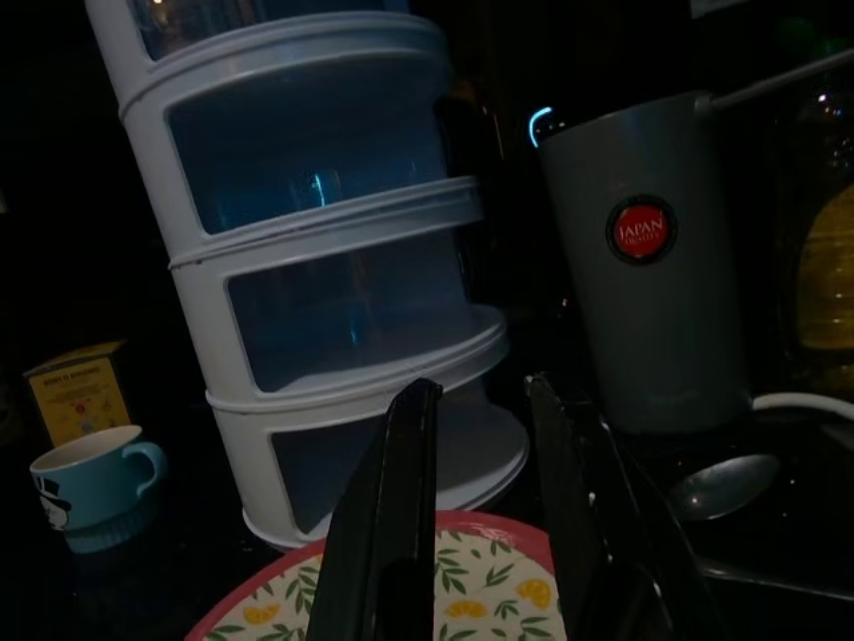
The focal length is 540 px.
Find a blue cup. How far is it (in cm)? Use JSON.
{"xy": [96, 481], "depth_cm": 43.8}
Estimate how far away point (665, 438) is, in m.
0.398
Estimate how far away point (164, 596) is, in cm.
35.8
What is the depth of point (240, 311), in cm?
33.9
